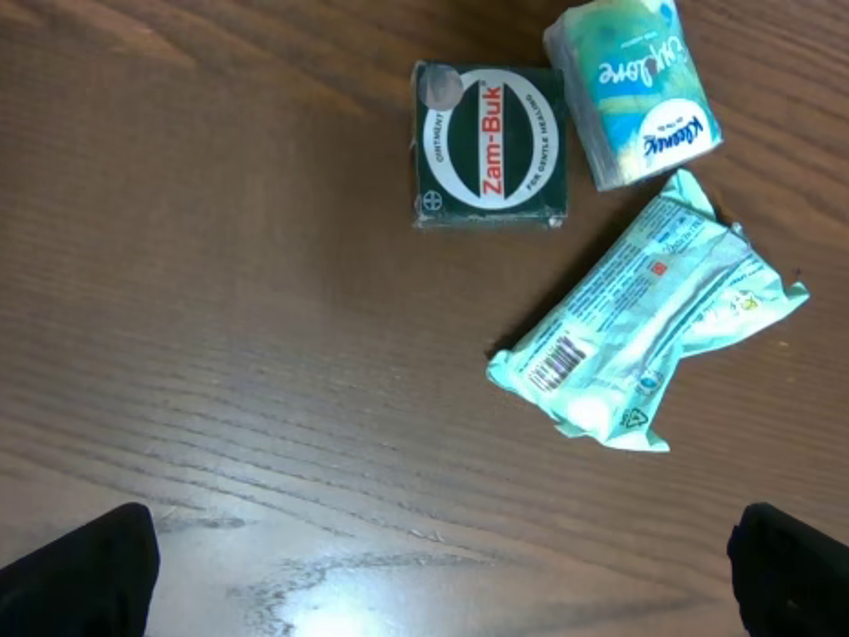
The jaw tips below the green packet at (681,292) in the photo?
yep
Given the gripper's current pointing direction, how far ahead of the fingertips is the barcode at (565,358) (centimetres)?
~14.3 centimetres
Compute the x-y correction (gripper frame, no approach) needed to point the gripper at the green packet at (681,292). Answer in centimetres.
right: 9.8 centimetres and down: 2.0 centimetres
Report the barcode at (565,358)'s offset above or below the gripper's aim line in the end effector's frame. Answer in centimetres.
down: 4.6 centimetres
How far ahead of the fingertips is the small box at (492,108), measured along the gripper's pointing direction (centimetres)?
~18.2 centimetres
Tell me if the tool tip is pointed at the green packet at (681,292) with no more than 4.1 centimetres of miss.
nope
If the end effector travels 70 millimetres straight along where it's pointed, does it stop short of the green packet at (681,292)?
yep
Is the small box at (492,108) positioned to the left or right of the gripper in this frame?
right
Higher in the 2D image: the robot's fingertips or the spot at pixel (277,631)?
the robot's fingertips
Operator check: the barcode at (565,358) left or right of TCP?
right
